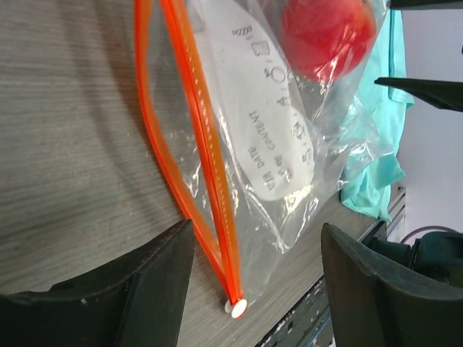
| distance from fingertips to the label seen at (247, 75) (cm) | 8.2 |
| the teal cloth seen at (365, 194) lateral displacement (cm) | right: 14.6 |
| the red apple seen at (329, 30) left or right of hand | right |
